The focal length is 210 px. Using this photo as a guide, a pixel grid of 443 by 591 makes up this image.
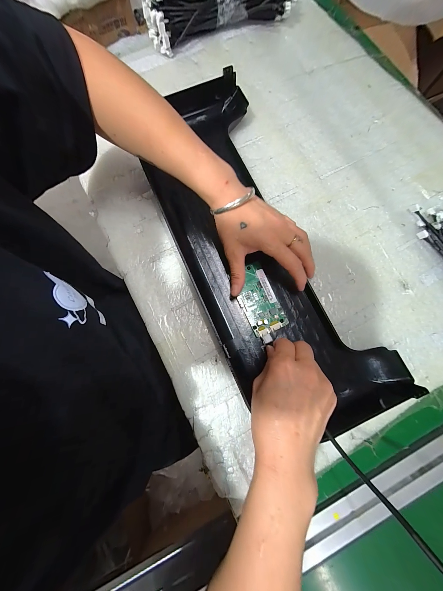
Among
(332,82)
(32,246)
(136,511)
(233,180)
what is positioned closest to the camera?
(32,246)

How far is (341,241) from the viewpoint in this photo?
301mm

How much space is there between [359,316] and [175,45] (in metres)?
0.551

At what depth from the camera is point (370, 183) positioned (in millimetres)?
323

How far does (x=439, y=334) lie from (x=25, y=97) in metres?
0.498

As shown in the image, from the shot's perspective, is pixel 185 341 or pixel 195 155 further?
pixel 185 341

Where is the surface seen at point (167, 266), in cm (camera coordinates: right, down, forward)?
(-7.8, -4.2, 29.4)

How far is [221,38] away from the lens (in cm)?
38.0

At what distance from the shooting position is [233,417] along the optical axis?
252 millimetres

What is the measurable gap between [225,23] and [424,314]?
60.2 centimetres

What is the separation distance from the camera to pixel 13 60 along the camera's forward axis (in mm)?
149

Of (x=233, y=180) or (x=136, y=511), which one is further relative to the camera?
(x=136, y=511)

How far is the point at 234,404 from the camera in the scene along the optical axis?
0.840ft

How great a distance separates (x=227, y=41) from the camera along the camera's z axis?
37.7cm

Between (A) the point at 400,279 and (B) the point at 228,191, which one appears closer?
(B) the point at 228,191

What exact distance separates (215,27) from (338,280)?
1.680 ft

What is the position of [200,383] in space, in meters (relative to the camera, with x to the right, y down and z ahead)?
(-0.027, 0.112, 0.262)

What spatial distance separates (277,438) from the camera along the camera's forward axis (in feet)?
0.561

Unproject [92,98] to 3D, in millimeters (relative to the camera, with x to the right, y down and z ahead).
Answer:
(-120, -183, 191)

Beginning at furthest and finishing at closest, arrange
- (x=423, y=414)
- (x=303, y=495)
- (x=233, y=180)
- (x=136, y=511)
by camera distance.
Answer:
(x=136, y=511) > (x=423, y=414) > (x=233, y=180) > (x=303, y=495)

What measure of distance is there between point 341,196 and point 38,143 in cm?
37.1

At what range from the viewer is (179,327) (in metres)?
0.277

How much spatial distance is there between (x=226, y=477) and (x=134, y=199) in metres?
0.395
